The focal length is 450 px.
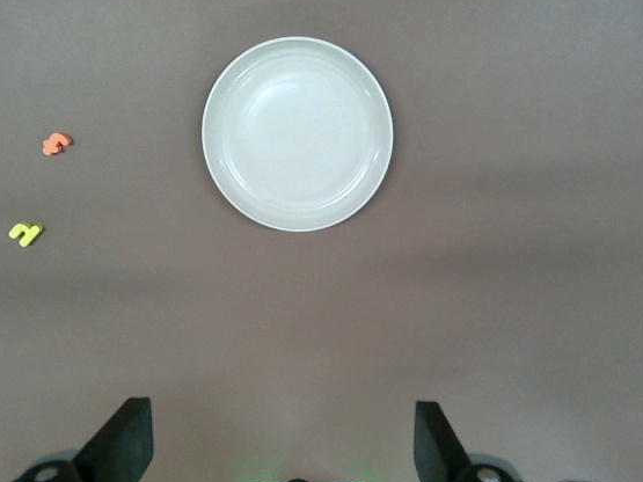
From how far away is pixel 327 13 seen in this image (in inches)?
17.59

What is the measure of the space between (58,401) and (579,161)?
2.361 feet

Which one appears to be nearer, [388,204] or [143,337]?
[388,204]

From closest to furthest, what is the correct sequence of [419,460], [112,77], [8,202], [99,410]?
[419,460] < [112,77] < [8,202] < [99,410]

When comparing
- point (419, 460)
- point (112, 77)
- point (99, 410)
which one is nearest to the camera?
point (419, 460)

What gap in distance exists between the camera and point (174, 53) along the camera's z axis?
458mm

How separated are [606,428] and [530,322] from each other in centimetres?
20.6

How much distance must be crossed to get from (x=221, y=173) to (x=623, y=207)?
455mm

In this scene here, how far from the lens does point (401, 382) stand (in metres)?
0.586

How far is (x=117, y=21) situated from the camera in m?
0.448

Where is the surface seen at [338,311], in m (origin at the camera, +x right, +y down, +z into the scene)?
(0.021, 0.087, 0.553)

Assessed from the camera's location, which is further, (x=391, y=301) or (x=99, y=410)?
(x=99, y=410)

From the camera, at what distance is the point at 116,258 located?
1.746 ft

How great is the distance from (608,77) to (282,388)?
522 millimetres

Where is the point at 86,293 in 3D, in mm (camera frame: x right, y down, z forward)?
(-291, 65, 547)

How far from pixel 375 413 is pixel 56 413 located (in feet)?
1.440

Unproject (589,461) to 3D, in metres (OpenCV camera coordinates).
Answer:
(0.377, 0.311, 0.625)

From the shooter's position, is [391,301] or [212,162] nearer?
[212,162]

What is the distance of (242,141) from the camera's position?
0.482 m

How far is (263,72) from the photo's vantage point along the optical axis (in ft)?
1.499

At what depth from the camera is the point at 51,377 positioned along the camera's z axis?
23.08 inches

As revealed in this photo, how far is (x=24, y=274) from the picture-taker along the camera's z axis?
0.538 metres

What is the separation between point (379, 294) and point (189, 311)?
0.236 meters
